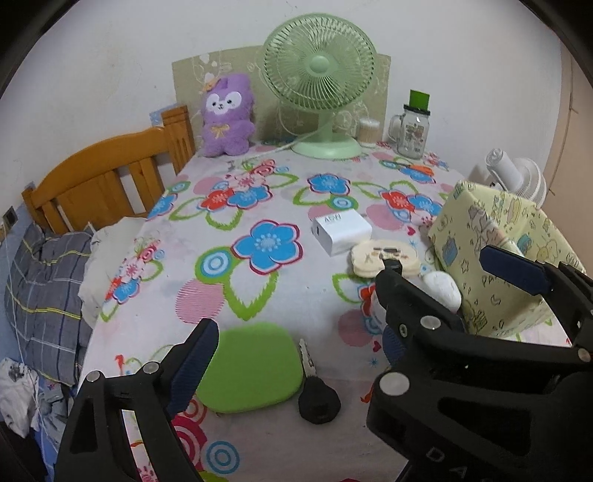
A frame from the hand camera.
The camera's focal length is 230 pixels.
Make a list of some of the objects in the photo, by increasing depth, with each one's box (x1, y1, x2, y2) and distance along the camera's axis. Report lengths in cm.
green oval pad: [197, 322, 303, 413], 16.5 cm
beige cartoon case: [351, 240, 420, 278], 22.5 cm
white power adapter: [312, 209, 372, 256], 24.7 cm
purple plush toy: [202, 73, 255, 157], 42.6 cm
glass mason jar: [388, 105, 430, 159], 45.4 cm

